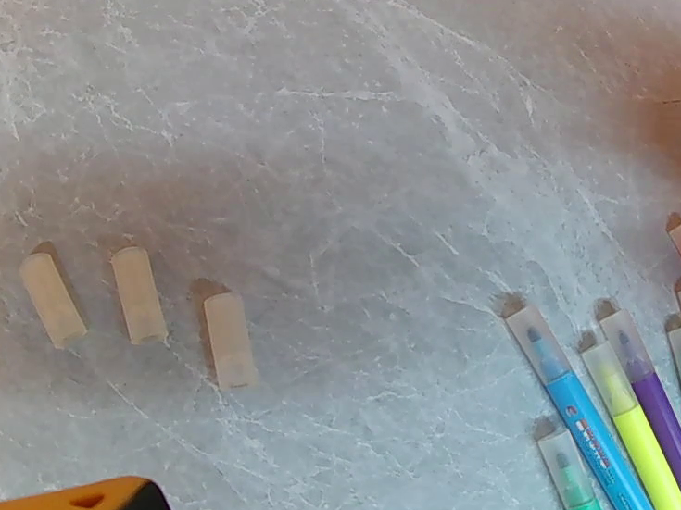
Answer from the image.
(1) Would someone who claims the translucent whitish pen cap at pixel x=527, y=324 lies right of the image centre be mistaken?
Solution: no
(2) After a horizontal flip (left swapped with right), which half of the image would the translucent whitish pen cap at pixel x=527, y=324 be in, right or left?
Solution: left
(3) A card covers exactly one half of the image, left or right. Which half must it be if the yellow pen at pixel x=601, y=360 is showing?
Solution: left
